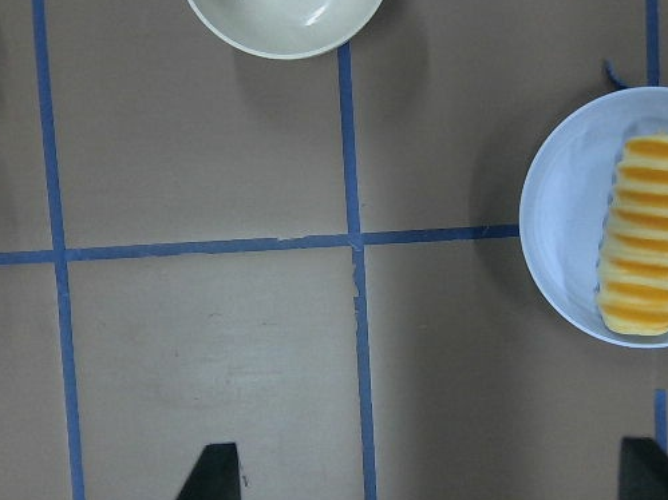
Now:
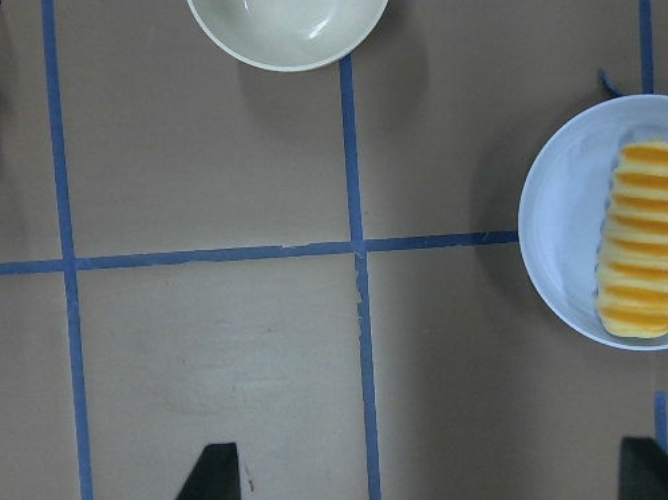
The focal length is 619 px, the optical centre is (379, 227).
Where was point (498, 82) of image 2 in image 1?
[500, 72]
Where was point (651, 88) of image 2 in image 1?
[656, 80]
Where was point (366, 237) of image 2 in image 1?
[363, 230]
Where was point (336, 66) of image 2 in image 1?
[334, 54]
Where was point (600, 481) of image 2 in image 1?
[598, 479]
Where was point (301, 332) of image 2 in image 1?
[297, 326]
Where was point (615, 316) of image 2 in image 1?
[616, 313]
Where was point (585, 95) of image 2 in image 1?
[589, 87]
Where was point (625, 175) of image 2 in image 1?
[629, 170]
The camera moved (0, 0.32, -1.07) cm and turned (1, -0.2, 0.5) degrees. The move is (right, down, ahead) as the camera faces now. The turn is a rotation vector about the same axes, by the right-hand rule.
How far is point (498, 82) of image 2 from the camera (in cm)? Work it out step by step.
In image 1: (500, 72)
Lens distortion: small
Without the rotation = (500, 72) rotated by (-1, 0.2, -0.5) degrees = (500, 82)
Parallax in x = 500 - 498 = 2 px, too small to triangulate
Depth by eye ≈ 50.3 cm
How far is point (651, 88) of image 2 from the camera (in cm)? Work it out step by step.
In image 1: (656, 80)
Lens distortion: small
Without the rotation = (656, 80) rotated by (-1, 0.2, -0.5) degrees = (656, 89)
Parallax in x = 656 - 651 = 5 px, too small to triangulate
Depth by eye ≈ 50.3 cm
